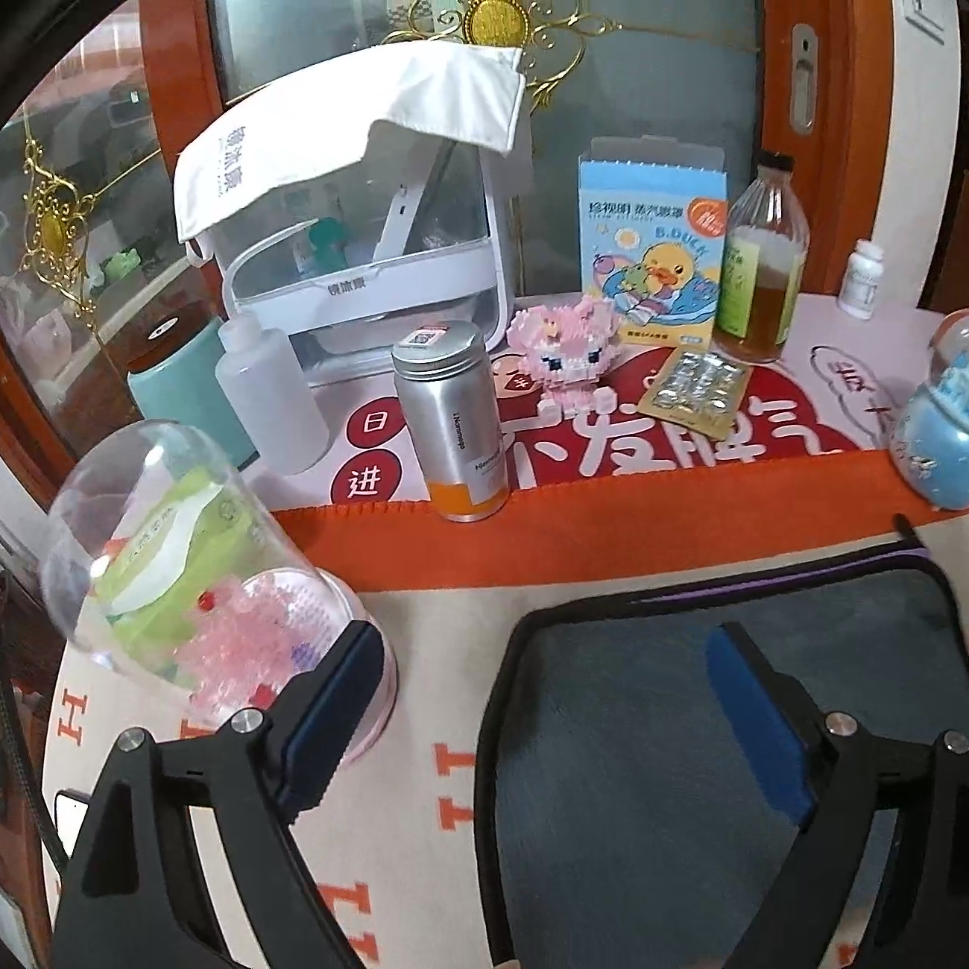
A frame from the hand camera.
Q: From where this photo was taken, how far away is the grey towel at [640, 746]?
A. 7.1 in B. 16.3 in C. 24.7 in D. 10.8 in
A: A.
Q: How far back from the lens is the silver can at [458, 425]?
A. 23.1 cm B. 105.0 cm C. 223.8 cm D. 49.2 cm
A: A.
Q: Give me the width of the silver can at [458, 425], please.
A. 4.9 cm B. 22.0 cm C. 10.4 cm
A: A.
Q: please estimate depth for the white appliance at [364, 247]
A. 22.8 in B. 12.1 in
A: B.
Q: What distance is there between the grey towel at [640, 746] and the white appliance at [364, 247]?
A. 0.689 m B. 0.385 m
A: B.
